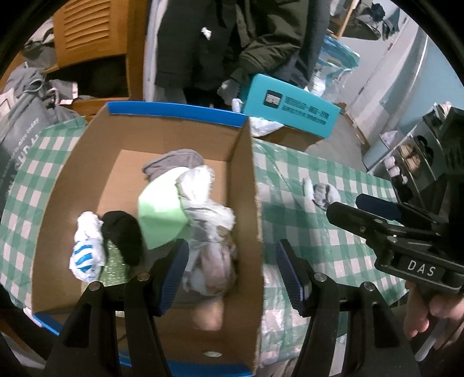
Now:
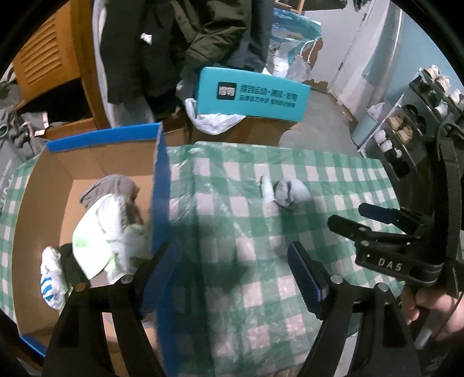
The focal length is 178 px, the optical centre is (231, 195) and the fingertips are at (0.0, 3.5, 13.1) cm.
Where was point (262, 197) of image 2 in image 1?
[304, 195]
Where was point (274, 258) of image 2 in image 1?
[312, 247]
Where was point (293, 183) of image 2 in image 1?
[330, 187]
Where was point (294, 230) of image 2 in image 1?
[325, 227]
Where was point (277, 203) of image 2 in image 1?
[315, 202]
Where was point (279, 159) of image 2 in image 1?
[317, 167]
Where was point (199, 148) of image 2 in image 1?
[257, 144]
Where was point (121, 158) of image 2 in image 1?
[192, 137]
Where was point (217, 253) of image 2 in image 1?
[273, 236]
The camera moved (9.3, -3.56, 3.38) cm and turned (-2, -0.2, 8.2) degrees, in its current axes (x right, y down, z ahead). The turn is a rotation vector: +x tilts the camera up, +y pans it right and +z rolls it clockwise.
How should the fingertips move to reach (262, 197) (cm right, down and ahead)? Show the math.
Match in image 1: (304, 195)
Lens distortion: too large to triangulate
Estimated depth ~ 30.3 cm
Right of the camera ~ 5.5 cm
Down from the camera ~ 0.3 cm
From the fingertips = (right, down, depth) - fingertips = (5.5, 0.3, 30.3) - (0.0, 3.5, 13.1) = (5.5, -3.2, 17.2) cm
Between the fingers? no
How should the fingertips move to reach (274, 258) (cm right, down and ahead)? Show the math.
Match in image 1: (312, 247)
Lens distortion: too large to triangulate
Estimated depth ~ 26.1 cm
Right of the camera ~ 6.8 cm
Down from the camera ~ 9.8 cm
From the fingertips = (right, down, depth) - fingertips = (6.8, 9.8, 26.1) - (0.0, 3.5, 13.1) = (6.8, 6.3, 13.0) cm
Between the fingers? no
